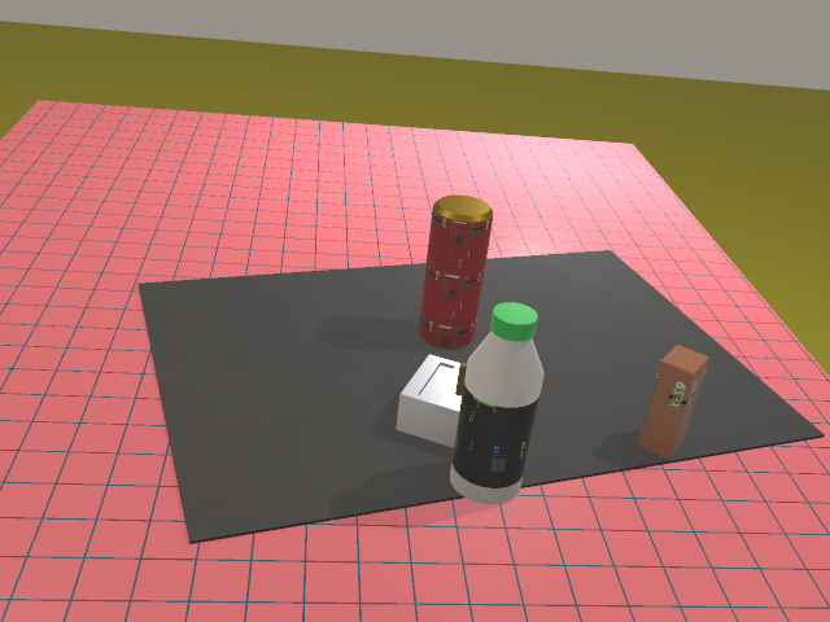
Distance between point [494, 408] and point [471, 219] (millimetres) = 210 mm
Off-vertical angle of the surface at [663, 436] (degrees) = 0°
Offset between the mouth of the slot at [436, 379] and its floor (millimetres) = 3 mm
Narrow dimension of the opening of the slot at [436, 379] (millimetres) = 12 mm
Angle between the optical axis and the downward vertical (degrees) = 61°
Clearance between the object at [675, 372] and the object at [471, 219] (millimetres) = 181 mm
